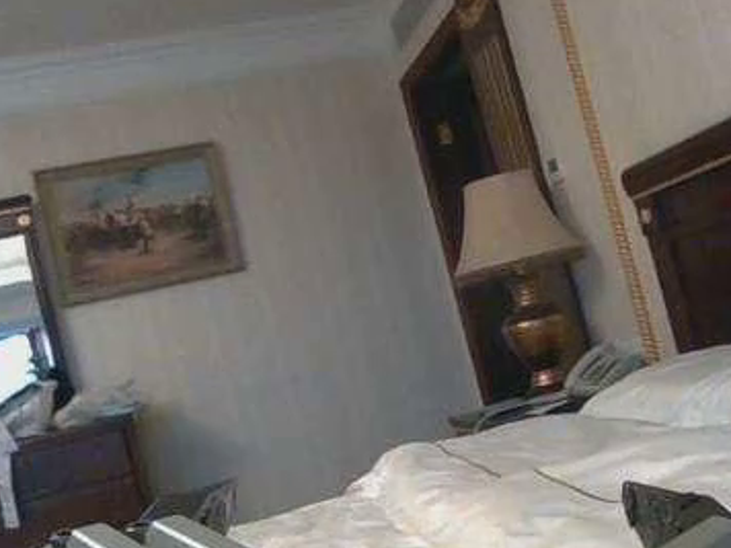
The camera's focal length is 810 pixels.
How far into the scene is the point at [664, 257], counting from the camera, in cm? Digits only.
215.0
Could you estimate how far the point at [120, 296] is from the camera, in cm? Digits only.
361.7
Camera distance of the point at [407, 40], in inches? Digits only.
150.9
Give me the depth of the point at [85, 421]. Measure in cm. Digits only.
308.1
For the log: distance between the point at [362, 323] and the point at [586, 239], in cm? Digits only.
146.3
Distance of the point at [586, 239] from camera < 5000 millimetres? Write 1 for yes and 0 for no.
1
